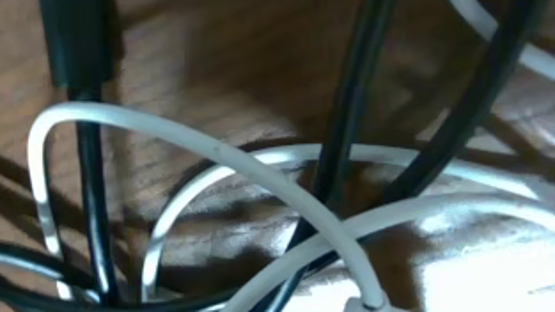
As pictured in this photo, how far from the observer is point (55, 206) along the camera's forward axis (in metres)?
0.122

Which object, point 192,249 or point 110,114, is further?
point 192,249

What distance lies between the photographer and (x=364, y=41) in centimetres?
9.6

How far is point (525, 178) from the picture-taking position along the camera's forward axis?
0.103m

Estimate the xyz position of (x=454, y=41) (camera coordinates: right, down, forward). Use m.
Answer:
(0.027, -0.018, 0.098)

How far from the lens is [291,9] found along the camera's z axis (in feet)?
0.324

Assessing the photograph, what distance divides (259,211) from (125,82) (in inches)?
1.43

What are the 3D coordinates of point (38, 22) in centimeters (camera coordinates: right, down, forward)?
(-4.6, -2.6, 10.6)

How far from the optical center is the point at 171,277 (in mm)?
124

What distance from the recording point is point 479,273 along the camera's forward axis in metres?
0.112

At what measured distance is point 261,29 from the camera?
0.331 ft

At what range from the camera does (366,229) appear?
100 mm

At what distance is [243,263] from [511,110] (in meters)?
0.057

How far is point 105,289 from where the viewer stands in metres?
0.116

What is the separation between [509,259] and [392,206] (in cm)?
2.5

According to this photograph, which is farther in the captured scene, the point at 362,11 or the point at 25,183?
the point at 25,183

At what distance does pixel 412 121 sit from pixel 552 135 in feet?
0.069

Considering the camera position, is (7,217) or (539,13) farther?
(7,217)

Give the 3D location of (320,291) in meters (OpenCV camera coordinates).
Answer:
(0.008, 0.028, 0.119)

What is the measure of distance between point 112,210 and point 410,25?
2.71 inches
